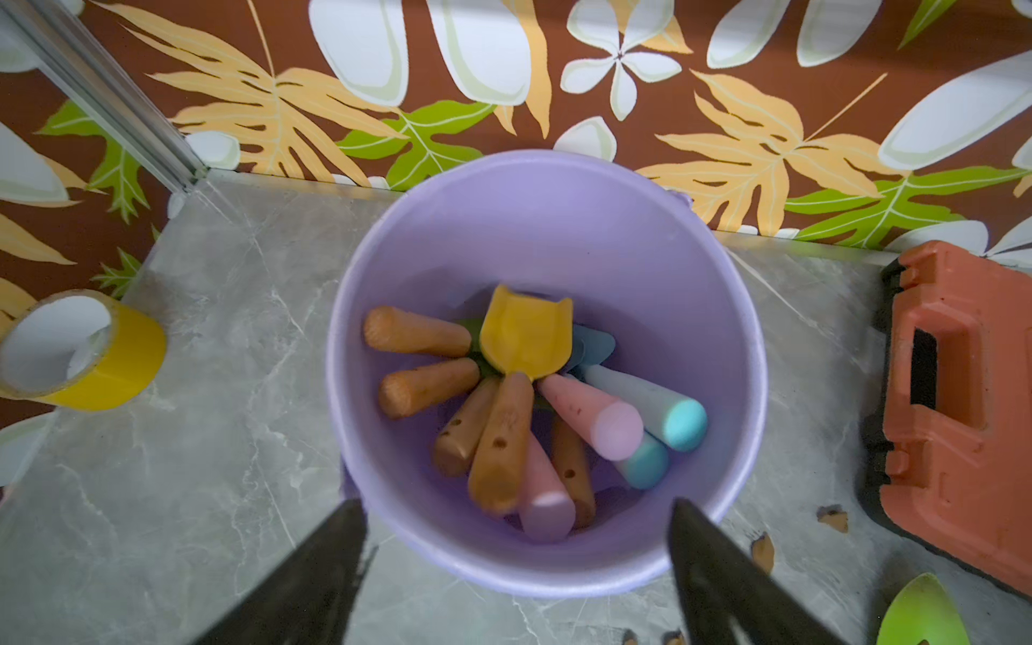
Input: Can you estimate how wide the lilac bucket actually is? A rough figure will do.
Output: 20 cm
Input: Depth of the yellow hand trowel from the viewer? A rough figure will do.
Output: 23 cm
